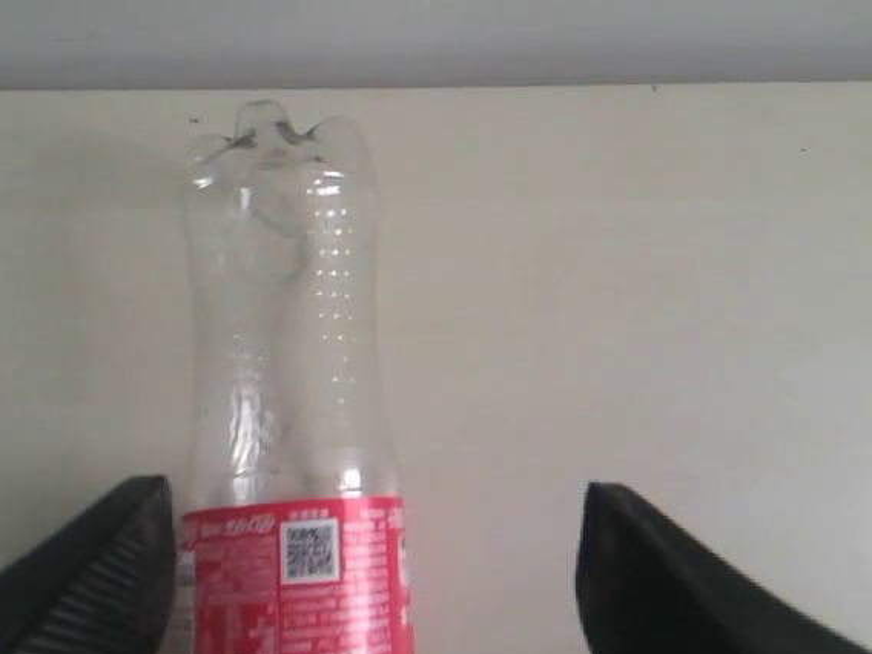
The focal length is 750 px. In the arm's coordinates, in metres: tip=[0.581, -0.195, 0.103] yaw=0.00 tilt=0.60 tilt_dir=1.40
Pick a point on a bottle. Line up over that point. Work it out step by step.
Bottle: pixel (297, 640)
Where the gripper would land: (350, 526)
Error right in the image ≈ -0.012 m
Error up in the image ≈ -0.025 m
Image right, in the arm's axes = (cos(yaw), sin(yaw)) = (cos(0.00), sin(0.00)) = (1.000, 0.000)
Image up, in the arm's axes = (-sin(yaw), cos(yaw)) = (0.000, 1.000)
Move = error right × image right + error up × image up = -0.012 × (1.000, 0.000) + (-0.025) × (0.000, 1.000) = (-0.012, -0.025) m
Goal = tip + move = (0.581, -0.195) + (-0.012, -0.025) = (0.569, -0.220) m
Distance to move = √((-0.012)² + (-0.025)²) = 0.028 m
Lined up before moving (within 0.02 m)? 0.028 ≥ 0.02, so no
